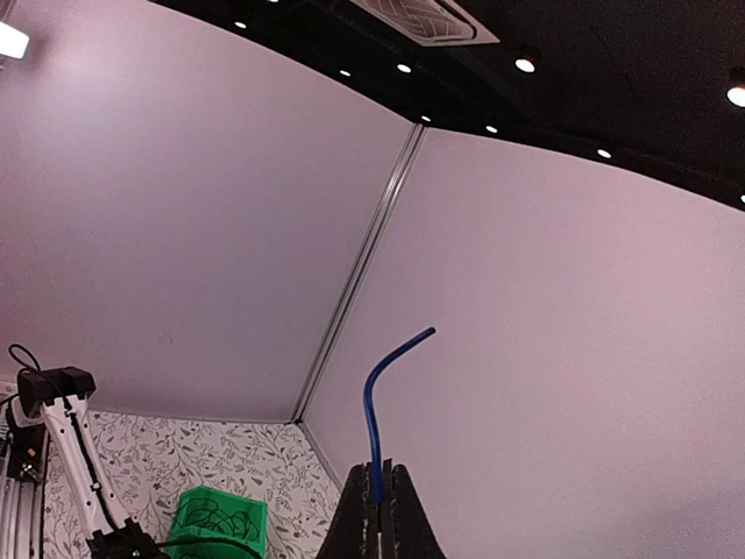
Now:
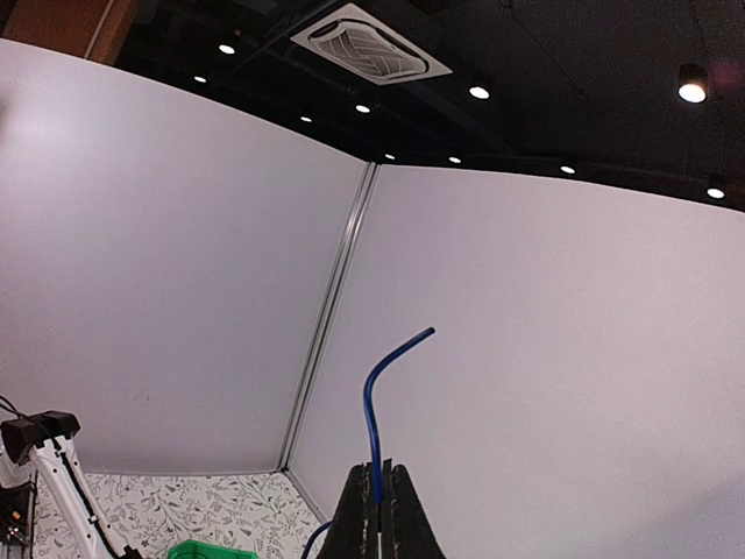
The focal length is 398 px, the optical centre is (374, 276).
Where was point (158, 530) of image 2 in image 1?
[171, 473]
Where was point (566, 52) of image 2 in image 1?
[616, 36]
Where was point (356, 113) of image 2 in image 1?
[397, 72]
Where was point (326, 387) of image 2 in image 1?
[350, 343]
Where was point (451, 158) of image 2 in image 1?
[487, 127]
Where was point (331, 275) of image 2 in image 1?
[366, 233]
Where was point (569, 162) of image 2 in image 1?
[607, 146]
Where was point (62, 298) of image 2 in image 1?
[93, 236]
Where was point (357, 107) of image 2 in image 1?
[399, 66]
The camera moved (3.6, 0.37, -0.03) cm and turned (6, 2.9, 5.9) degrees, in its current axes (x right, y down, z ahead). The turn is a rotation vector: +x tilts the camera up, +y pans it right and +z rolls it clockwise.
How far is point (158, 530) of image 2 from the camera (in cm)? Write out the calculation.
Same point in image 1: (171, 473)
Lens distortion: too large to triangulate
Depth ≈ 66.3 cm
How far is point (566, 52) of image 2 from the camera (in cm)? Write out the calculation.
Same point in image 1: (616, 36)
Lens distortion: too large to triangulate
Depth ≈ 267.4 cm
